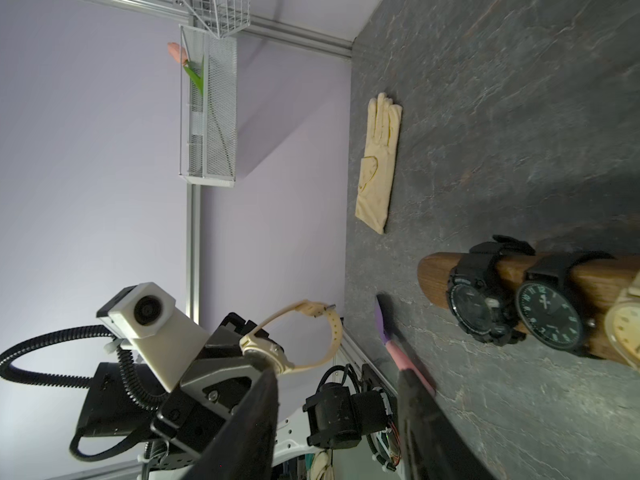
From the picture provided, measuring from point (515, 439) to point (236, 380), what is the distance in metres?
0.284

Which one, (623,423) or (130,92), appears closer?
(623,423)

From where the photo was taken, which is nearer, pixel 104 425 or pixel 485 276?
pixel 485 276

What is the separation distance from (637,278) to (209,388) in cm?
26.2

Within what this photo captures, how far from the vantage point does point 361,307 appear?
0.620 m

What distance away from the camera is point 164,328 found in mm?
219

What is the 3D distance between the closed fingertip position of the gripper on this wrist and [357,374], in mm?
600

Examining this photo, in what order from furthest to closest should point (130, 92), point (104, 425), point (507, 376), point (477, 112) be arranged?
point (130, 92)
point (477, 112)
point (507, 376)
point (104, 425)

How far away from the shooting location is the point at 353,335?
666mm

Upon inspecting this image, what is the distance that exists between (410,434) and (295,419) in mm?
459

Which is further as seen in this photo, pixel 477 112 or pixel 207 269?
pixel 207 269

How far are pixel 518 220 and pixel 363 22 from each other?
23.55 inches

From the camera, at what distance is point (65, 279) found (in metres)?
0.613

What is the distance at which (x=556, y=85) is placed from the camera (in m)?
0.224

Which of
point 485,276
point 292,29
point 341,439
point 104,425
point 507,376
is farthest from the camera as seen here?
point 292,29

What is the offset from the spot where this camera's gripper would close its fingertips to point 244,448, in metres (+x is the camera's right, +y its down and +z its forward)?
(-0.026, 0.002, -0.024)

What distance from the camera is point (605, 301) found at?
0.432ft

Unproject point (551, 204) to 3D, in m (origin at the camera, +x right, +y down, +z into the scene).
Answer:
(0.210, -0.030, 0.230)

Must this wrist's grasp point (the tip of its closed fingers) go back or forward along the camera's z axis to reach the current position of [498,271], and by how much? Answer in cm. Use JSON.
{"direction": "forward", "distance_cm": 9.1}

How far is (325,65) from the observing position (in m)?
0.727

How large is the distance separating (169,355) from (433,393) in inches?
13.67

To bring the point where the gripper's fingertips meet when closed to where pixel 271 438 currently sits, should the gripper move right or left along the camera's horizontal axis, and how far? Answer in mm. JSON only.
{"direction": "left", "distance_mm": 23}

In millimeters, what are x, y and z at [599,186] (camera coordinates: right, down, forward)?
(219, -39, 197)

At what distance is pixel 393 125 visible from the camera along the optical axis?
18.54 inches

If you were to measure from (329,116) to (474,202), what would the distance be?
53.3 centimetres

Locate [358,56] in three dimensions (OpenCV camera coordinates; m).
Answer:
(0.095, -0.412, 0.633)

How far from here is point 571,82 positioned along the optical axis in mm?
213
